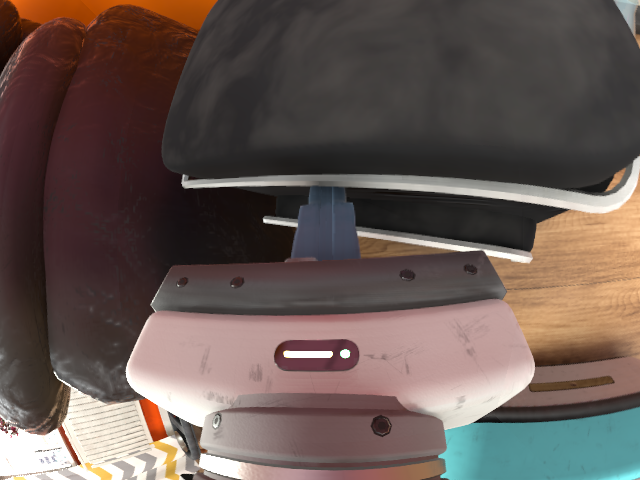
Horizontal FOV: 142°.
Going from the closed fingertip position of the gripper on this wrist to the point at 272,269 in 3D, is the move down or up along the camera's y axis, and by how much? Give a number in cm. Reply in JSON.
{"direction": "down", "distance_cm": 3.8}

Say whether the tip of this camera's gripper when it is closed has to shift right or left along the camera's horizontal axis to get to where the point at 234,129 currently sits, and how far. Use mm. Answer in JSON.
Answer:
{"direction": "left", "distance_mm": 53}

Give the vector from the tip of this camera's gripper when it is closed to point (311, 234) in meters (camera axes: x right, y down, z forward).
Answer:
(-0.009, 0.027, -0.050)

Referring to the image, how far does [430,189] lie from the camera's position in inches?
4.36

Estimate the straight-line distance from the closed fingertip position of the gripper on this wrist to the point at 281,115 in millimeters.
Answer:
64

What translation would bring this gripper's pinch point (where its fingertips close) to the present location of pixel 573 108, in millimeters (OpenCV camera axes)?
(71, -11, -118)

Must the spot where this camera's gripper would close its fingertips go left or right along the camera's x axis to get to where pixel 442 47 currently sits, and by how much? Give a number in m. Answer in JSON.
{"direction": "right", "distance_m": 0.038}

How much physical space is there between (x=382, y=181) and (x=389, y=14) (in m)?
0.08

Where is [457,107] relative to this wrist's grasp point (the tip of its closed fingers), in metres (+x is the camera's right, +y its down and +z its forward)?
(0.038, -0.013, -0.095)

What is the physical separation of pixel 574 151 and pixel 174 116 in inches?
10.33

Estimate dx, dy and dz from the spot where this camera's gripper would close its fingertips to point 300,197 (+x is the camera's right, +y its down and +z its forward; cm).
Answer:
(-2.6, -1.6, 11.1)

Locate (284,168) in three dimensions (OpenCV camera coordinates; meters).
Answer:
(-0.020, -0.039, 0.138)

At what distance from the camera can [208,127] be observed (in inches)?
5.75

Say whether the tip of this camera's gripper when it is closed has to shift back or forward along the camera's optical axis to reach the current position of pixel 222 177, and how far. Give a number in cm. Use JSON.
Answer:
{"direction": "forward", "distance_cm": 3.1}

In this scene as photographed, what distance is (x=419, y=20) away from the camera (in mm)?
69

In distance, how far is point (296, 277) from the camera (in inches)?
2.94

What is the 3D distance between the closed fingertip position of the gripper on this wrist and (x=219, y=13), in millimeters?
219

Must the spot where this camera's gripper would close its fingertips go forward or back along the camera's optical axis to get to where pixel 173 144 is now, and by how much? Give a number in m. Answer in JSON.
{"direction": "forward", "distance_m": 0.020}

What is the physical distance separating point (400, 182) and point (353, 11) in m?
0.09

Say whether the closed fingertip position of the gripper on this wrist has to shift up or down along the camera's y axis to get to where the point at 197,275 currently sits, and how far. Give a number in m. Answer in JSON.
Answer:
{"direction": "down", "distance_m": 0.041}
